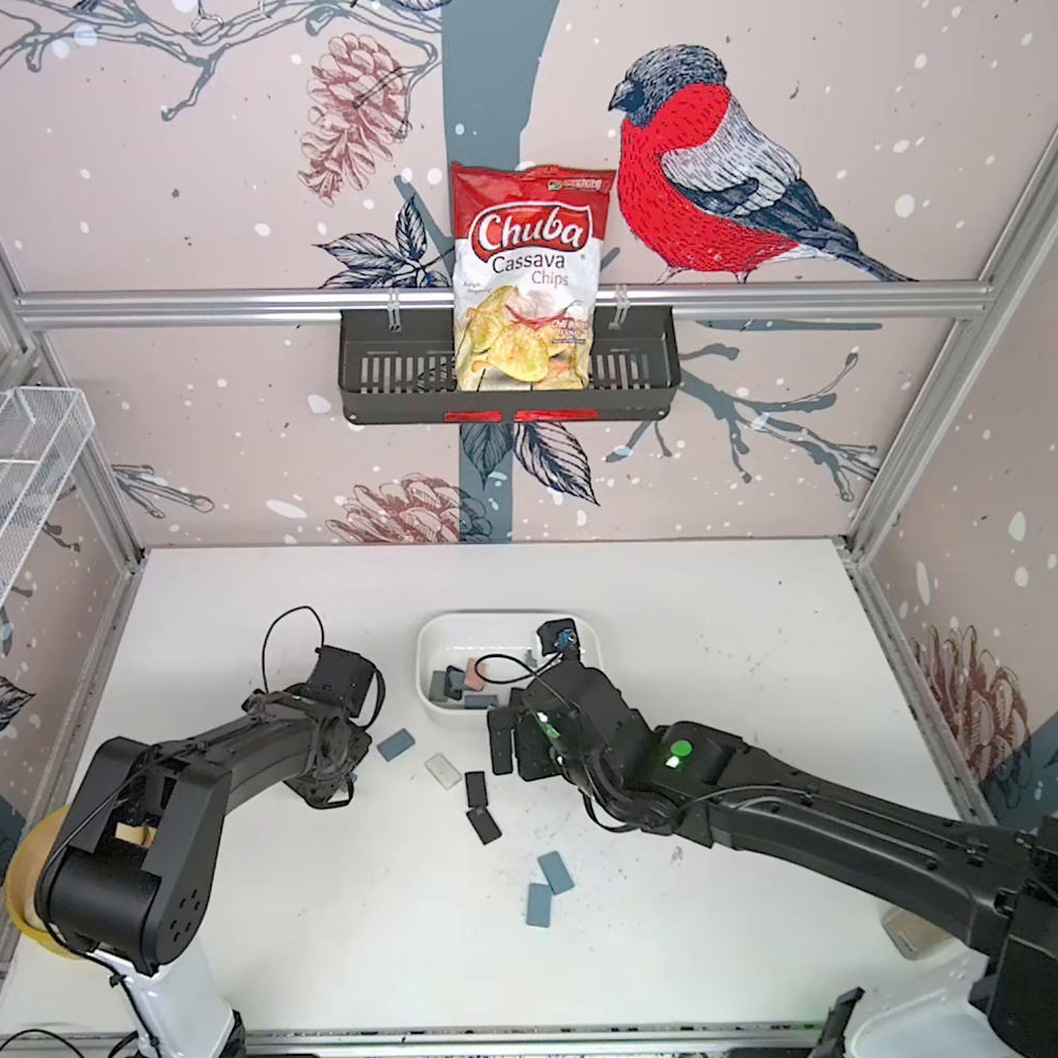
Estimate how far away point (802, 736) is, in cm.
101.5
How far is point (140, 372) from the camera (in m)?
1.05
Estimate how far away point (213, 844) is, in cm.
50.9
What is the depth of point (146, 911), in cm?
47.3
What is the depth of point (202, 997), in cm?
60.4
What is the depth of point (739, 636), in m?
1.11
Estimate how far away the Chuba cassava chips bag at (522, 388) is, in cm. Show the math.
Edges: (459, 388), (584, 389)
True span ~ 14.8 cm
Span in the image = sqrt((584 - 459)**2 + (389 - 388)**2) = 125 px
Focal length ~ 770 px
Distance from the camera = focal length * true span / span in the image = 770 * 14.8 / 125 = 91.2 cm
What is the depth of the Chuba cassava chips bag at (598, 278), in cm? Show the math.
Edges: (584, 389), (613, 168)
True span ~ 24.4 cm
Span in the image = sqrt((613 - 584)**2 + (389 - 168)**2) = 223 px
Distance from the camera = focal length * true span / span in the image = 770 * 24.4 / 223 = 84.3 cm
